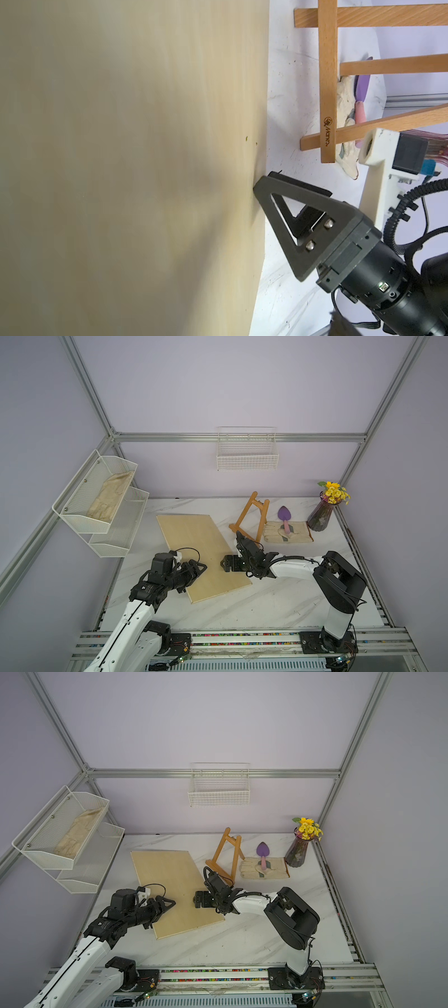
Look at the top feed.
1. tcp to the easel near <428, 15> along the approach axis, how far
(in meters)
0.262 meters
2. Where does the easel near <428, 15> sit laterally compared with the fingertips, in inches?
8.0 inches to the right
